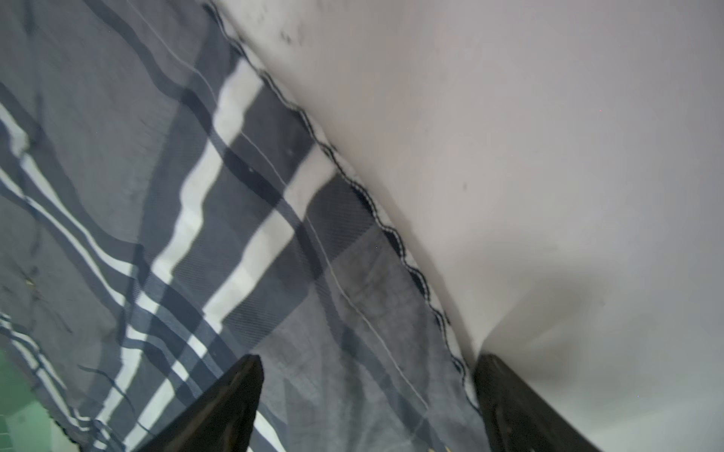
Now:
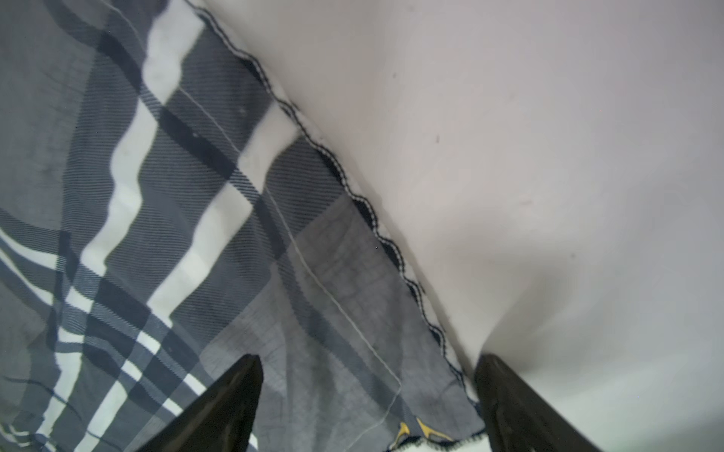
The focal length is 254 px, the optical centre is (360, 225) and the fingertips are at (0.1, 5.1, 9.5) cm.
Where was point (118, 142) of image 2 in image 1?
[189, 174]
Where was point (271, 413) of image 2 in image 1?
[303, 421]
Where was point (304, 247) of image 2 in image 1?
[338, 271]
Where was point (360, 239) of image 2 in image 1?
[389, 266]
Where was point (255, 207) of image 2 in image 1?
[296, 232]
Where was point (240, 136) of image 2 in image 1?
[287, 172]
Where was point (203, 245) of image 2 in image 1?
[251, 262]
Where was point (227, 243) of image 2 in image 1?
[271, 262]
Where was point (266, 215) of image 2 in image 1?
[306, 240]
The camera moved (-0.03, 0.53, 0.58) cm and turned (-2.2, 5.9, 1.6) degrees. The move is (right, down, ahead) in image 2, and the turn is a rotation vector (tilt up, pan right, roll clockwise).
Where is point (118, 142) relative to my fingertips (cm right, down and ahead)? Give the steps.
Match in image 1: (189, 174)
Lens distortion: small, but non-square pixels can throw off triangulation
Estimated depth ~ 9.7 cm
Right of the camera ~ -9.3 cm
Down from the camera ~ -3.0 cm
From the fingertips = (right, down, depth) - fingertips = (-9.3, -3.0, 9.7) - (0.1, 5.1, 9.5) = (-9.4, -8.1, 0.2) cm
Between the fingers? no
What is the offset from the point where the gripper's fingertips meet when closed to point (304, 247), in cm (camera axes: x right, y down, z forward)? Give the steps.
Match in image 1: (338, 271)
Lens distortion: small, but non-square pixels can throw off triangulation
Estimated depth ~ 9.5 cm
Right of the camera = (x - centre x) * depth / focal length = (304 - 360) * 9.5 / 254 = -2.1 cm
Down from the camera = (y - centre y) * depth / focal length = (247 - 225) * 9.5 / 254 = 0.8 cm
From the fingertips = (right, down, depth) - fingertips = (-2.1, 0.8, 9.5) - (0.1, 5.1, 9.5) = (-2.2, -4.3, 0.0) cm
Between the fingers? no
